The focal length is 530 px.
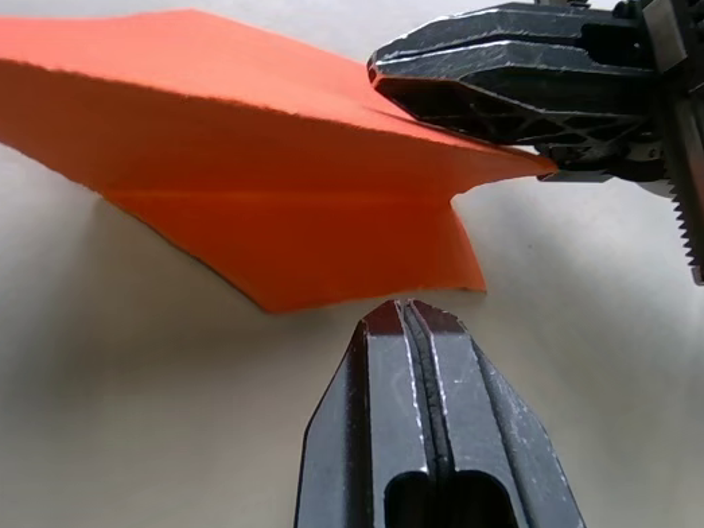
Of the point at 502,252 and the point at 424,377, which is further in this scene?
the point at 502,252

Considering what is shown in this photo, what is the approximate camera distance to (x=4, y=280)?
0.338ft

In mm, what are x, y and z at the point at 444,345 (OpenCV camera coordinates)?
(13, 11, 73)

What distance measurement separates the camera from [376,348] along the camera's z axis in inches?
2.87

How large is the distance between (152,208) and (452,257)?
9.3 cm

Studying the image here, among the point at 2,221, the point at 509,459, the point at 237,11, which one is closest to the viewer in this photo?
the point at 509,459

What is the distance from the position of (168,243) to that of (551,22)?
0.10 meters

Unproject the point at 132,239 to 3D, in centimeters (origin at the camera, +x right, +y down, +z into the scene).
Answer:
(-4.9, -0.6, 12.0)

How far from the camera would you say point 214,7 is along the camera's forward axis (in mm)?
163

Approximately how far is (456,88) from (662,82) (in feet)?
0.18

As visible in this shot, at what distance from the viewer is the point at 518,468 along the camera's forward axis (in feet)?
0.20

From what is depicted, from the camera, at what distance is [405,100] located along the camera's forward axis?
114 mm

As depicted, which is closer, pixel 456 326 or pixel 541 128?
pixel 456 326

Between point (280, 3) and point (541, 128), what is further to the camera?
point (280, 3)

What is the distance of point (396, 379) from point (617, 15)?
0.379 feet

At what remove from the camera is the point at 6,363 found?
9.6 cm

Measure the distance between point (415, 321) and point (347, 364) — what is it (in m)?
0.01

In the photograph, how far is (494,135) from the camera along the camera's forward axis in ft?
0.40

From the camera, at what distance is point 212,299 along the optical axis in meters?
0.12

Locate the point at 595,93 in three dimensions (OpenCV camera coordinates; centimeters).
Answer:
(5.6, -3.9, 12.3)

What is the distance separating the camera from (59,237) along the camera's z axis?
112mm

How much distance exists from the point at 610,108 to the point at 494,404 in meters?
0.09

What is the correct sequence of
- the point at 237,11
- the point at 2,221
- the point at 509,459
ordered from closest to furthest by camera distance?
the point at 509,459 → the point at 2,221 → the point at 237,11
